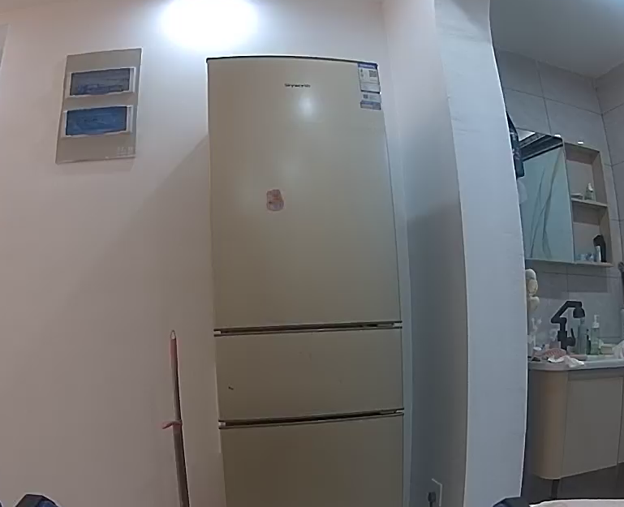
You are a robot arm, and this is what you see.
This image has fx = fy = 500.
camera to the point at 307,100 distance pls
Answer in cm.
approx. 143.9 cm

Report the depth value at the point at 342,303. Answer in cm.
approx. 135.9 cm

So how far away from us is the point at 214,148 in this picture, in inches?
approx. 53.7 in

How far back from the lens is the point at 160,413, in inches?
approx. 65.7 in

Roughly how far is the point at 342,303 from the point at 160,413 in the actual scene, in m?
approx. 0.824 m

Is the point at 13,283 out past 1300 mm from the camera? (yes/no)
yes

